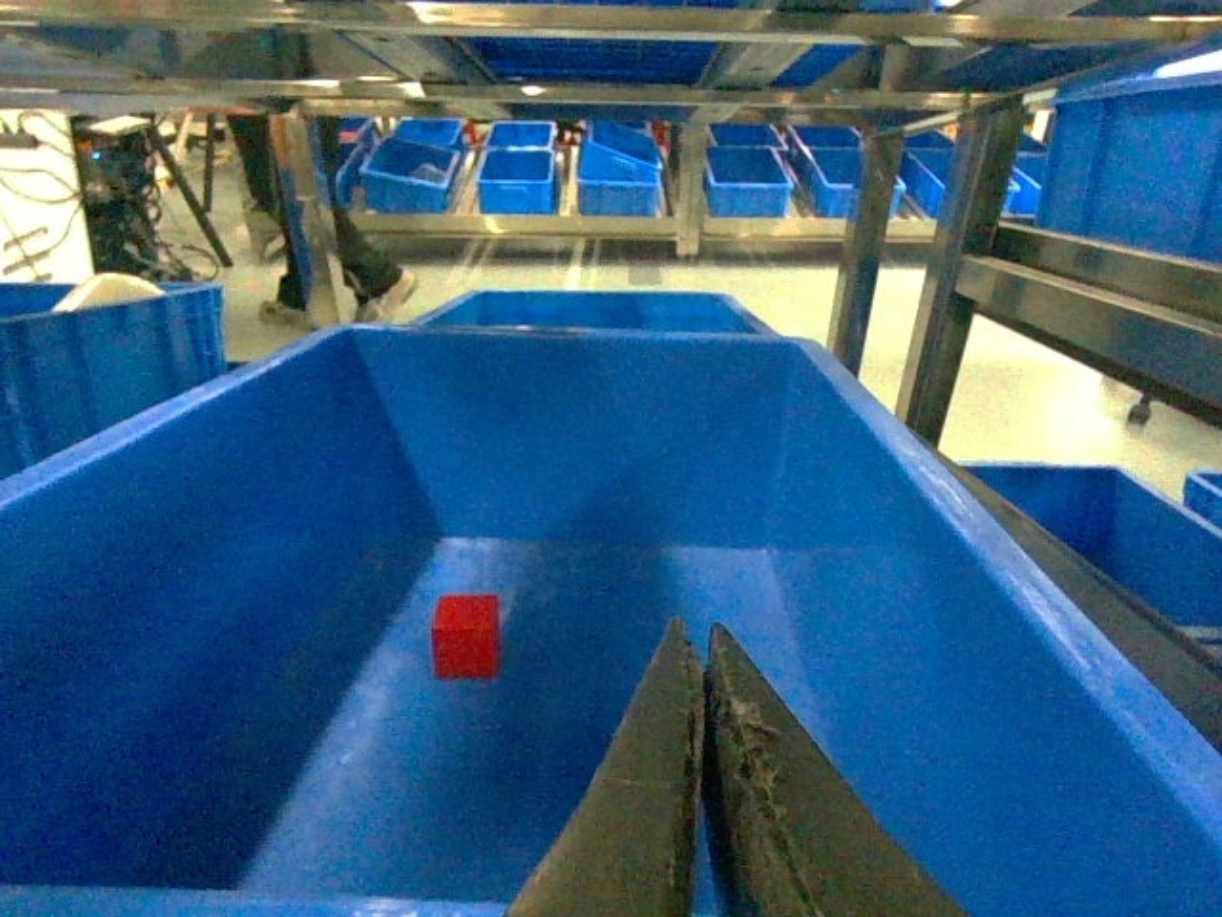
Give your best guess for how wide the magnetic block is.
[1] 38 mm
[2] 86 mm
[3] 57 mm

1

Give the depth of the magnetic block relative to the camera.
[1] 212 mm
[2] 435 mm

2

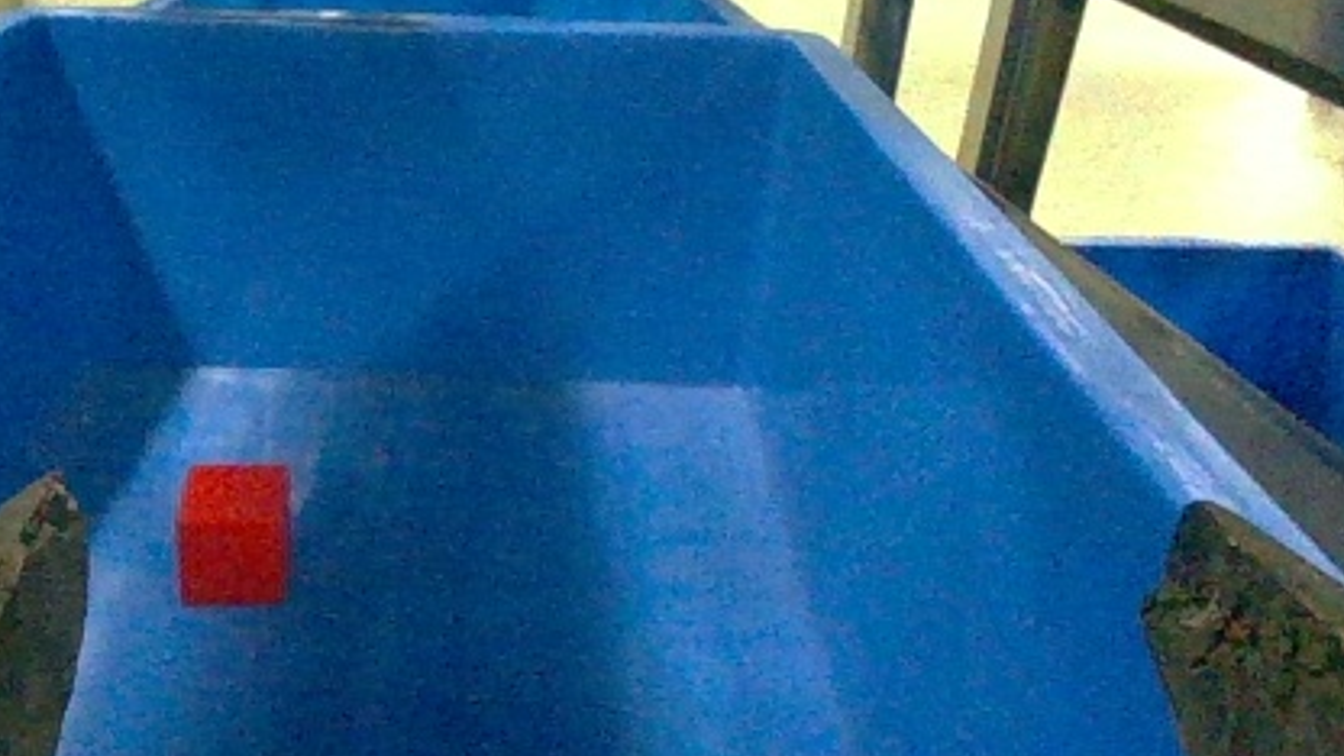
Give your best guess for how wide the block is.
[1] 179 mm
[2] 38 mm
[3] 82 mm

2

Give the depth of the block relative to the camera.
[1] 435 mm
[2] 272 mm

1

